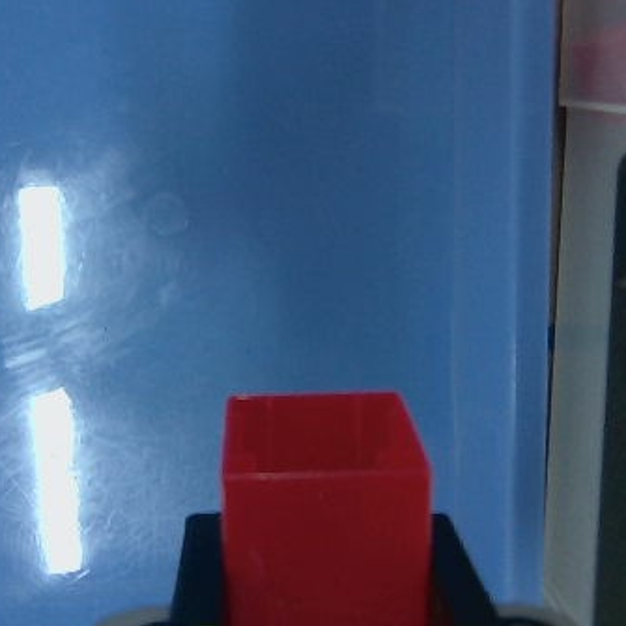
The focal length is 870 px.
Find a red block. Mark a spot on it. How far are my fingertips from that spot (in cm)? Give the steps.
Where the fingertips would meet: pixel (317, 566), depth ≈ 16.0 cm
Red block: pixel (354, 625), depth ≈ 13.4 cm
Ahead = object depth - fingertip depth = 13.4 - 16.0 = -2.6 cm
Right of the fingertips ≈ 0.4 cm
Down from the fingertips ≈ 0.0 cm
Straight-line distance = √(ahead² + right² + down²) = √((-2.6)² + 0.4² + 0.0²) = 2.6 cm
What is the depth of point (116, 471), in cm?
32.4
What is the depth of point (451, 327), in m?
0.327
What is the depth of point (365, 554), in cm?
13.2
